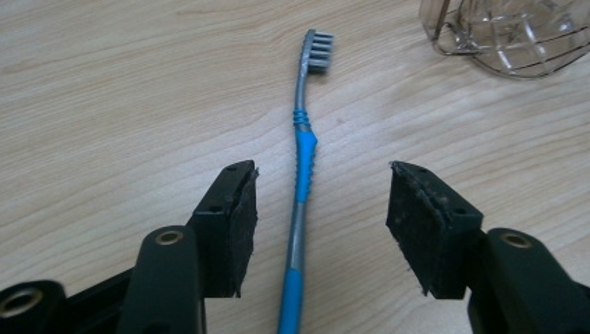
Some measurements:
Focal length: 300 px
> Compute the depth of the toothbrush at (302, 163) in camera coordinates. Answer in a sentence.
The toothbrush at (302, 163) sits 14.8 cm from the camera.
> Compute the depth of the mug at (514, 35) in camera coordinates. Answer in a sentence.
The mug at (514, 35) sits 16.7 cm from the camera.
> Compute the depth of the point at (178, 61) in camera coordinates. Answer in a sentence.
The point at (178, 61) sits 18.8 cm from the camera.
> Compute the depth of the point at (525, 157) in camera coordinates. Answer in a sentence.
The point at (525, 157) sits 15.4 cm from the camera.
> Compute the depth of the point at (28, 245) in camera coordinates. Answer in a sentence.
The point at (28, 245) sits 15.4 cm from the camera.
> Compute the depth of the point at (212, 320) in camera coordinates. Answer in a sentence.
The point at (212, 320) sits 13.6 cm from the camera.
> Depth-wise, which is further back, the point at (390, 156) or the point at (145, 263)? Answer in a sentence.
Checking the point at (390, 156) against the point at (145, 263), the farther from the camera turns out to be the point at (390, 156).
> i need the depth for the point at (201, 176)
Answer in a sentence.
The z-distance from the camera to the point at (201, 176) is 16.2 cm.
